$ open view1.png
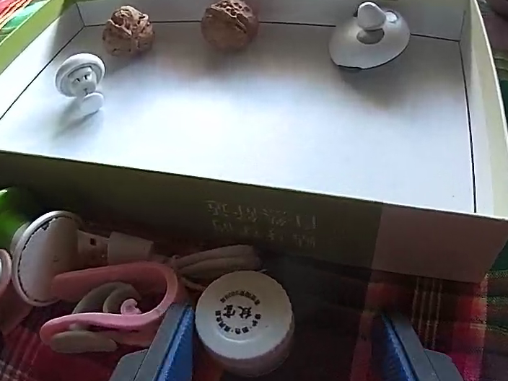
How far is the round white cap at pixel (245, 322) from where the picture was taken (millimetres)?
approx. 114 millimeters

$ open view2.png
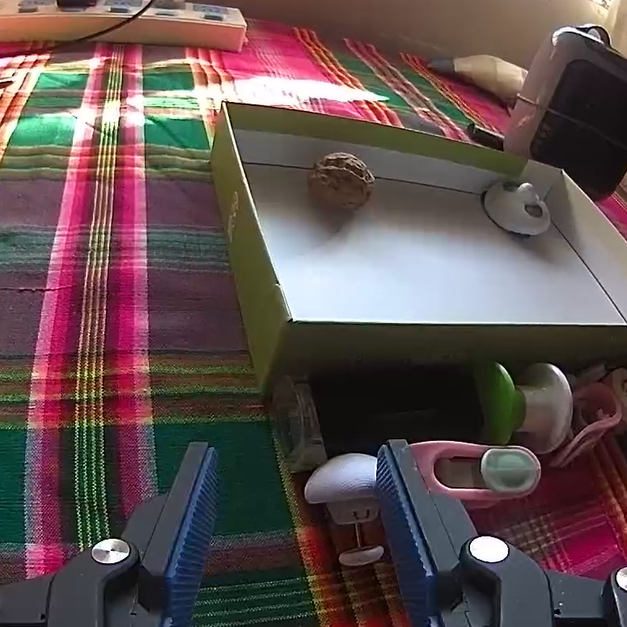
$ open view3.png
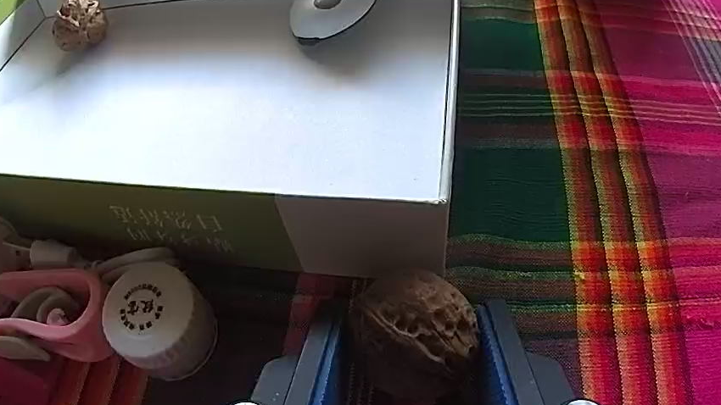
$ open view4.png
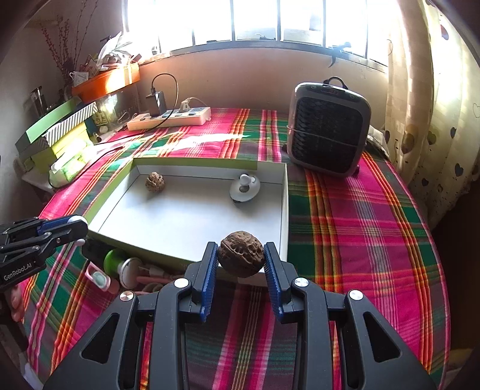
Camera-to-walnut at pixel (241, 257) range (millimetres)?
approx. 102 millimeters

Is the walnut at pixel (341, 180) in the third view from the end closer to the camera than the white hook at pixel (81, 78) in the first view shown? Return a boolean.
false

